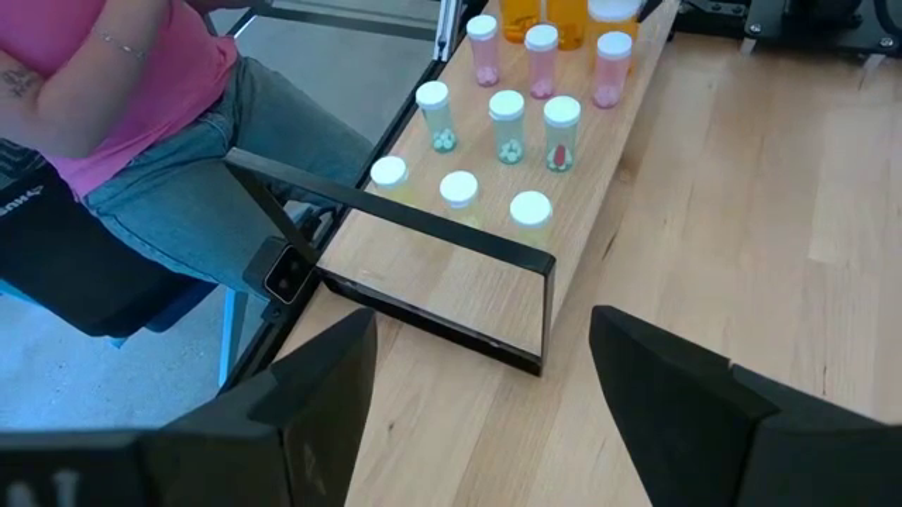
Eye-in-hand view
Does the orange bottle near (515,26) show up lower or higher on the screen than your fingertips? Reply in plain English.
In the image, the orange bottle near (515,26) appears higher than the fingertips.
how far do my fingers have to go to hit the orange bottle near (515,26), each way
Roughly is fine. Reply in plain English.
55 mm right, 108 mm up and 422 mm forward to get there.
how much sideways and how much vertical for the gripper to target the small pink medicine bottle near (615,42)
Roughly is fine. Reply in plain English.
Slide 121 mm right and 84 mm up.
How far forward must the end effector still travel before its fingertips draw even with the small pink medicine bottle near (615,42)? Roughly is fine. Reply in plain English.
That'd be 303 mm.
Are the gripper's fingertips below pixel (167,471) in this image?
No.
